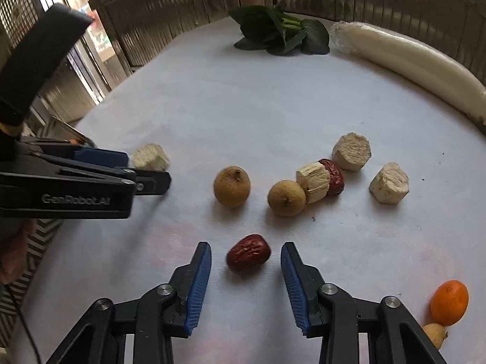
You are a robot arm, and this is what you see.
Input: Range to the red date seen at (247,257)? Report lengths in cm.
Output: 12 cm
